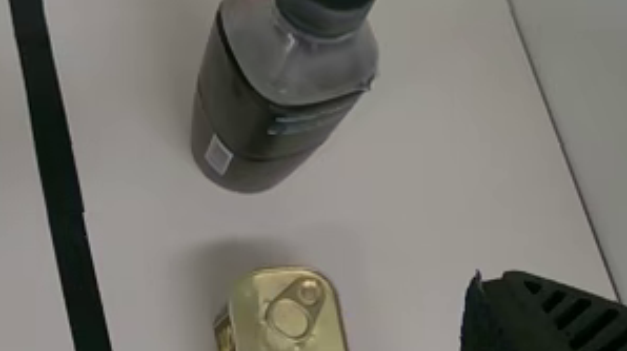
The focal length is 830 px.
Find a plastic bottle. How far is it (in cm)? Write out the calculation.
Position in the image: (291, 55)
Opposite edges: (219, 7), (345, 112)
Size in the image = √((345 - 219)² + (112 - 7)²) = 164 px
True size ≈ 7.3 cm
Distance = focal length · true size / size in the image = 830 · 7.3 / 164 = 36.9 cm
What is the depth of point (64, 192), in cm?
44.4
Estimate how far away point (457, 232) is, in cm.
48.9
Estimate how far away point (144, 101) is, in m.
0.471
